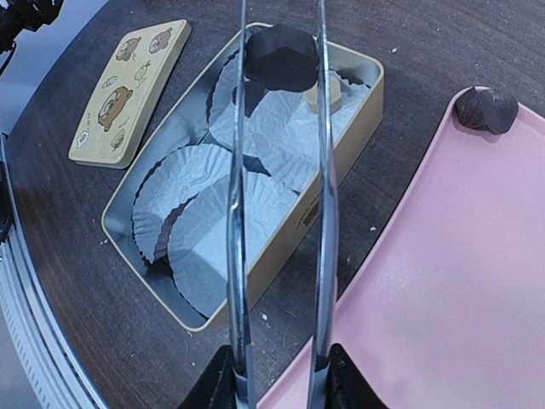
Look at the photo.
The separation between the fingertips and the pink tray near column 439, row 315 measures 11 centimeters.
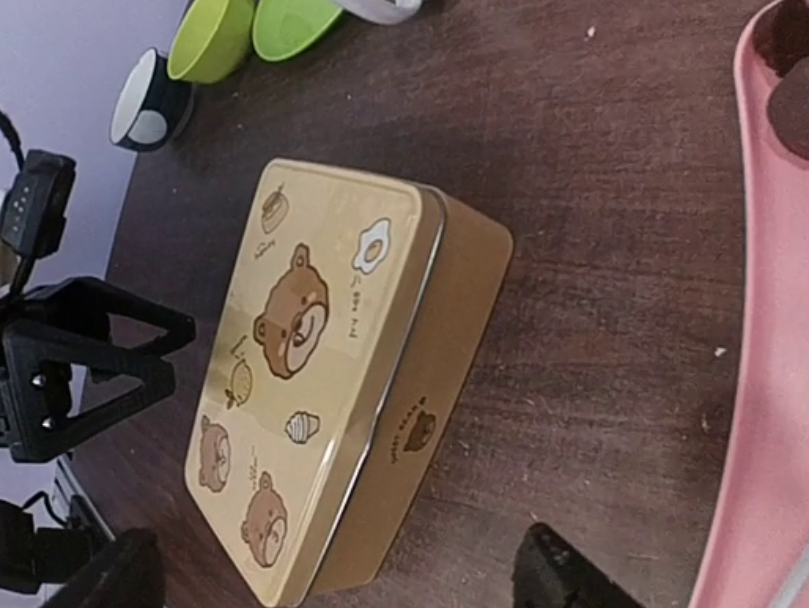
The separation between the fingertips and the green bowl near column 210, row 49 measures 43 centimeters.
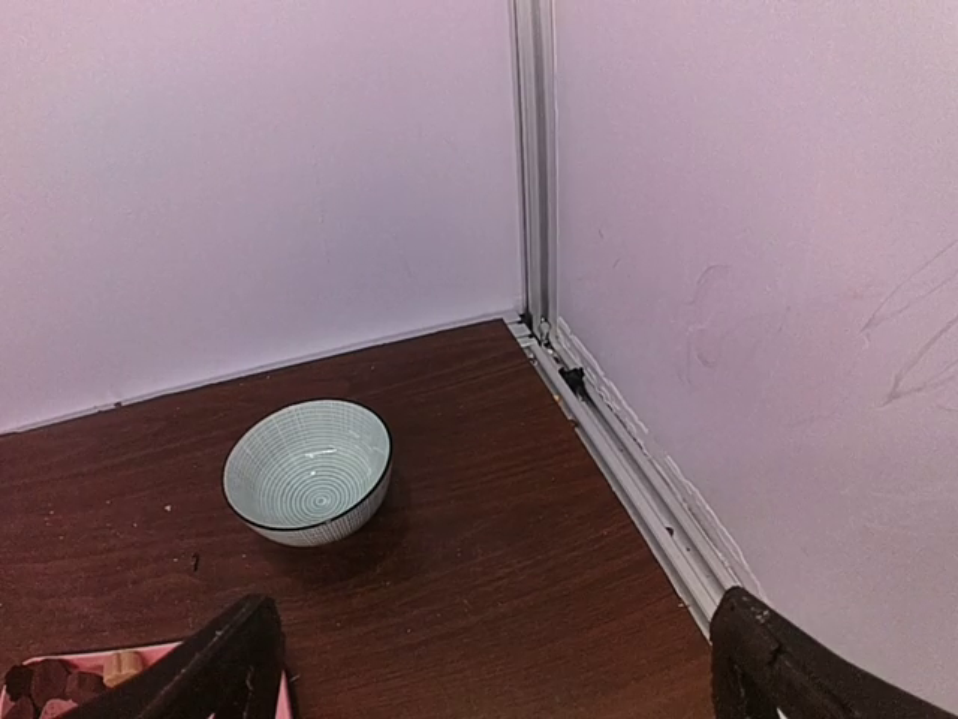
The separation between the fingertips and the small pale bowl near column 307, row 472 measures 26 centimeters.
